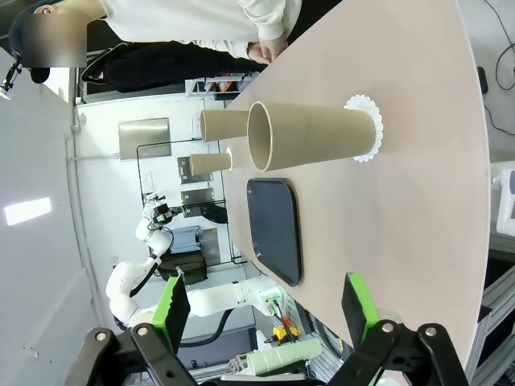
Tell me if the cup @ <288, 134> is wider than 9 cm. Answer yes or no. No.
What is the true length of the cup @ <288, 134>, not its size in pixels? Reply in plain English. Looks like 17.2 cm.
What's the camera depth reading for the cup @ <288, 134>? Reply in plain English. Its depth is about 31.5 cm.
